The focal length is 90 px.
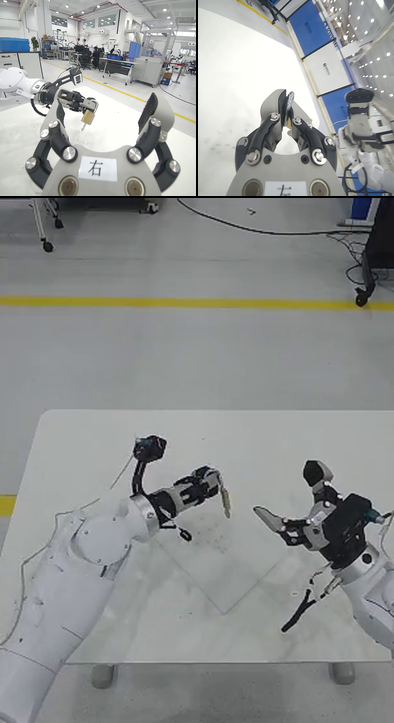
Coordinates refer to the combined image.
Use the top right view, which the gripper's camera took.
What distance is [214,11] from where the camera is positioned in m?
0.909

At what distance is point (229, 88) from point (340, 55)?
3240 mm

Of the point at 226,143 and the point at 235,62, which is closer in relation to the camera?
the point at 226,143

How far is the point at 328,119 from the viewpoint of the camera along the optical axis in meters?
3.354

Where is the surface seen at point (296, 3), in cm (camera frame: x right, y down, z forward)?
(2.9, -301.5, 265.7)

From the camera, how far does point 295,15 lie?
2.967m

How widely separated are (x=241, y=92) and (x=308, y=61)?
3269mm

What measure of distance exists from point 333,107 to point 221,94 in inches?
132.20

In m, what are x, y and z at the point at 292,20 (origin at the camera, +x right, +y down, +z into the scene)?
(-0.135, -2.756, 3.062)

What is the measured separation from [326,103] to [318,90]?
1.797 feet

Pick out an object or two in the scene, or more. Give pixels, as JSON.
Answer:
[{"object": "shackle", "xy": [290, 96]}]

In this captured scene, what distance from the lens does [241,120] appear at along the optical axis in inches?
8.00

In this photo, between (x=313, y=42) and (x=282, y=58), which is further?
(x=313, y=42)

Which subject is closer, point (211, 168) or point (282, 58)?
point (211, 168)

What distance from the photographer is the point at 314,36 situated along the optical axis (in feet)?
9.527

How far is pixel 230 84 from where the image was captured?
0.203 meters

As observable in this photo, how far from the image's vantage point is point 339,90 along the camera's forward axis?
9.729 ft

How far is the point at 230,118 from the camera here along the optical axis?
182 mm
